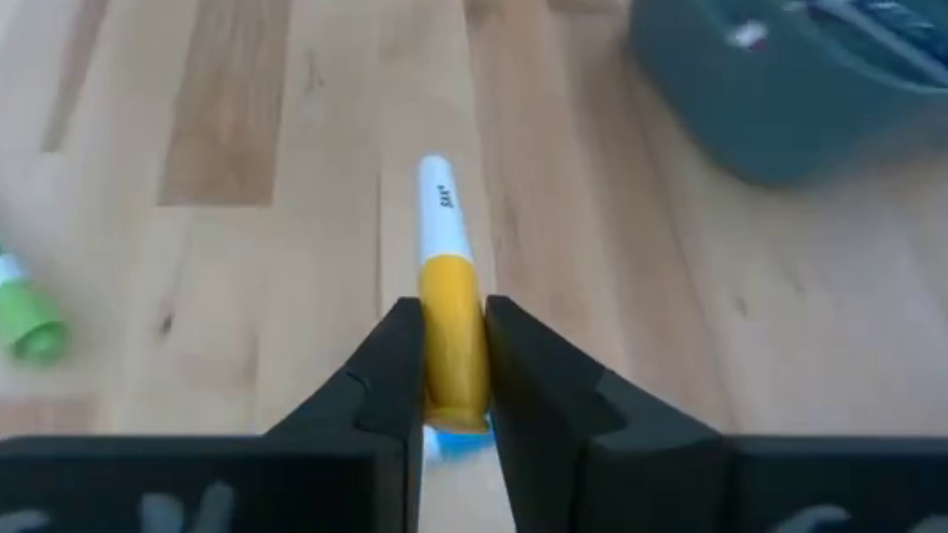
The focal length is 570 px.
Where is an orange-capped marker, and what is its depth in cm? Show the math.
Location: (447, 295)
Edge pixels: (419, 296), (479, 293)
Apparent size = √((479 − 419)² + (296 − 293)²) = 60 px
Real size ≈ 1.1 cm
Distance = focal length × real size / apparent size = 570 × 1.1 / 60 = 10.4 cm
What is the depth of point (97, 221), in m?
0.220
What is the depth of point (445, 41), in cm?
27.7
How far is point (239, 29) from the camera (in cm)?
27.4
